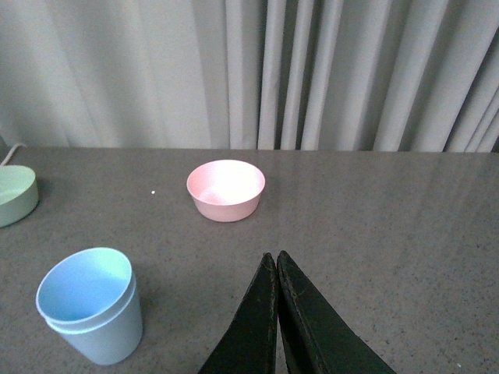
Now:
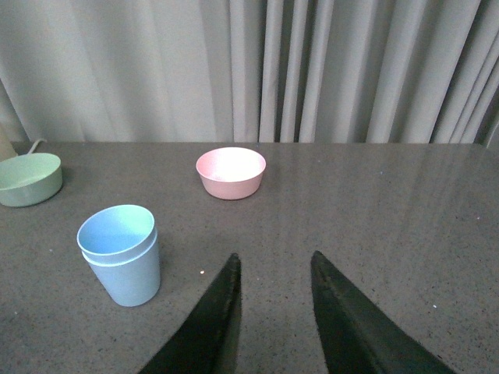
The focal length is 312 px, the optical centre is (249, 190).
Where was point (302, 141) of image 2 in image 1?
[304, 148]
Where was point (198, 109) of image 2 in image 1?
[191, 113]
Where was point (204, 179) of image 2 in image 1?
[196, 201]
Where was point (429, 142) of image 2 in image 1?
[443, 150]
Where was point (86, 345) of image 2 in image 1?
out of view
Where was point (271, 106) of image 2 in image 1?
[272, 111]
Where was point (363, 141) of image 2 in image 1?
[371, 148]
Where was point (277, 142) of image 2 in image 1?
[277, 149]
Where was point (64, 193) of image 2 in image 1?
[40, 212]
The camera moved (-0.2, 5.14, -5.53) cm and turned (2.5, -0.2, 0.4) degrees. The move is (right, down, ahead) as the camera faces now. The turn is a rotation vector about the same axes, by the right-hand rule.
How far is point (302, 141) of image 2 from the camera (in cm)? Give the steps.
Same point in image 1: (304, 148)
Lens distortion: small
Corrected for the turn = (304, 148) rotated by (-2.5, 0.2, -0.4) degrees = (305, 161)
Parallax in y = 161 − 141 = 20 px
Pixels from centre = 161 − 190 = -29 px
Depth = (focal length × move down − pixels from centre × move ahead) ÷ parallax = (312 × 5.14 − (-29) × (-5.53)) ÷ 20 = (1603.68 − 160.37) ÷ 20 = 1443.31 ÷ 20 = 72.2 cm
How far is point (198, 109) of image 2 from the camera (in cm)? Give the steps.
Same point in image 1: (191, 113)
Lens distortion: small
Corrected for the turn = (191, 113) rotated by (-2.5, 0.2, -0.4) degrees = (192, 128)
Parallax in y = 128 − 109 = 19 px
Pixels from centre = 128 − 190 = -62 px
Depth = (focal length × move down − pixels from centre × move ahead) ÷ parallax = (312 × 5.14 − (-62) × (-5.53)) ÷ 19 = (1603.68 − 342.86) ÷ 19 = 1260.82 ÷ 19 = 66.4 cm
